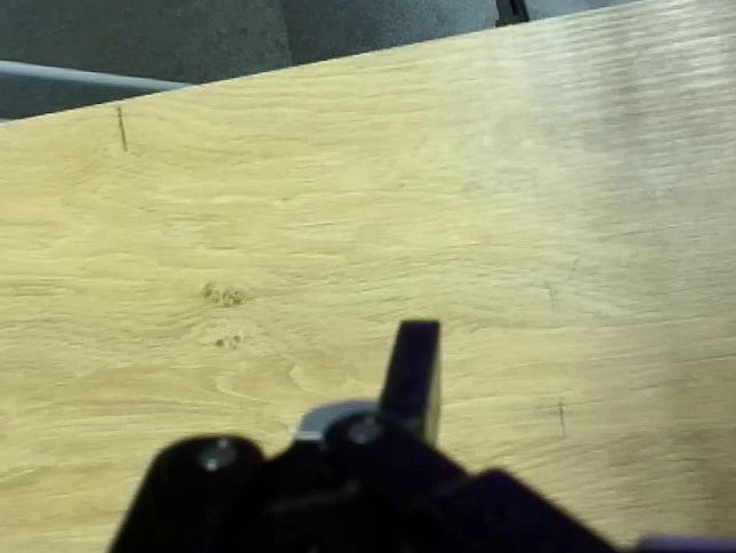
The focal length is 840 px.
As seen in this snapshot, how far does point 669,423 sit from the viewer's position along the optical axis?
0.400 metres

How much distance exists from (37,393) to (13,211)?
0.372 ft

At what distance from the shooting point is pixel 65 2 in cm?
149.0

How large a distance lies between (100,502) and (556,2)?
2.916 feet

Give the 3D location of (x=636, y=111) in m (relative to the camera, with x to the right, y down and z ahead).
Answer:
(0.128, -0.079, 0.388)

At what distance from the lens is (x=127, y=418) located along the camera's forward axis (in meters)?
0.534

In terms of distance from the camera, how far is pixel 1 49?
1552 millimetres

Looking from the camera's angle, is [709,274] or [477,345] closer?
[709,274]

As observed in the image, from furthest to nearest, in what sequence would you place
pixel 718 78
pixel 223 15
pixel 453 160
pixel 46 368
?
pixel 223 15 → pixel 46 368 → pixel 453 160 → pixel 718 78

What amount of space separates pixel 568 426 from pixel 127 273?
0.273 meters

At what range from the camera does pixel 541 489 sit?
432mm

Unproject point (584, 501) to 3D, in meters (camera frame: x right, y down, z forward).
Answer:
(0.112, 0.117, 0.423)

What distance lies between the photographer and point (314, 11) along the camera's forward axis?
1.298 metres

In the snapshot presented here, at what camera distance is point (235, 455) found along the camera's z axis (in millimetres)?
111

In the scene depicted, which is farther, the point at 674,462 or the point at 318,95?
the point at 318,95

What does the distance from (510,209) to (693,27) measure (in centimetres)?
12.2

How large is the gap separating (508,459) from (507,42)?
21.5 centimetres

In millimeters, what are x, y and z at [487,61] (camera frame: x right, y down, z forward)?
(60, -107, 414)

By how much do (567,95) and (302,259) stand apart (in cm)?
17.0

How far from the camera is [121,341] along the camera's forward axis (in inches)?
20.75

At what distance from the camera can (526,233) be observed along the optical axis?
417mm

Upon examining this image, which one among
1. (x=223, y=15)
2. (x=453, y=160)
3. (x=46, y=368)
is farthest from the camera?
(x=223, y=15)

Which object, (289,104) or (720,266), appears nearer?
(720,266)
